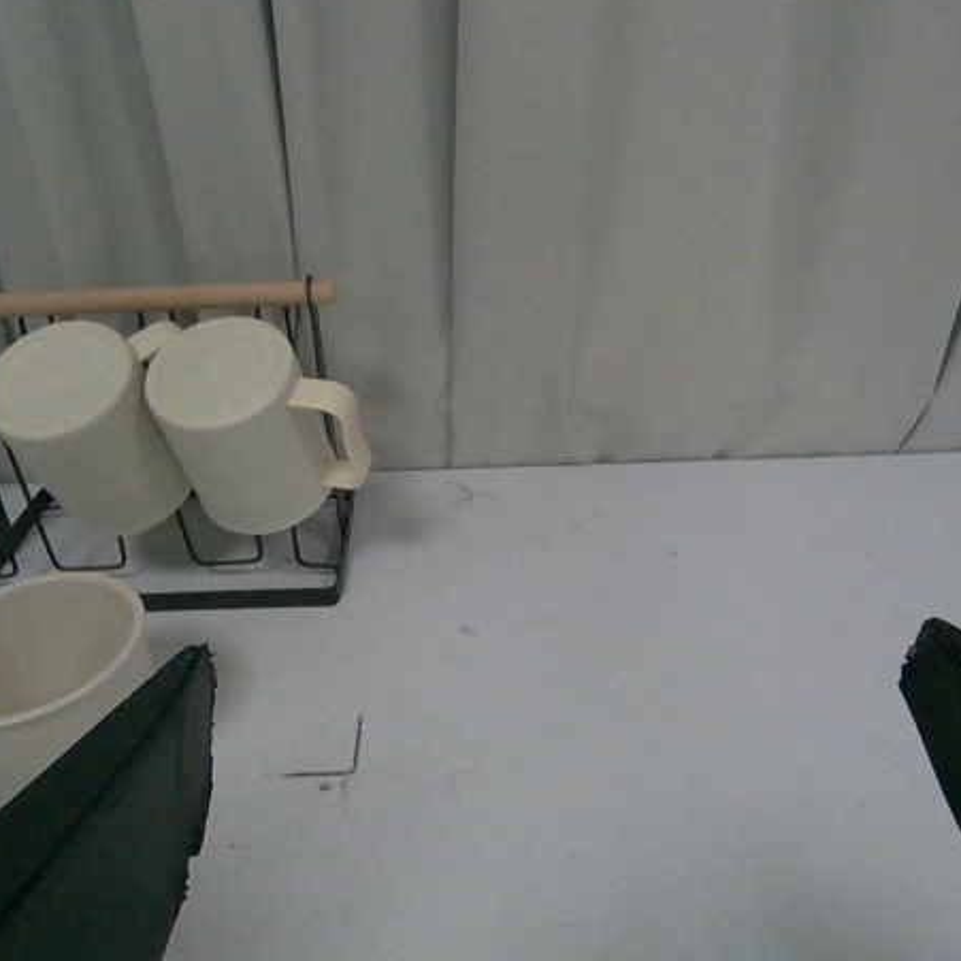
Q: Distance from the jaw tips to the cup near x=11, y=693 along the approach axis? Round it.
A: Approximately 8 in.
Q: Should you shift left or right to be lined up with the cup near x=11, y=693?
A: Left.
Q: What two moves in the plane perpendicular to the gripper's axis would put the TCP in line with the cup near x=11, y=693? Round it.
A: Left: 9 in / down: 9 in.
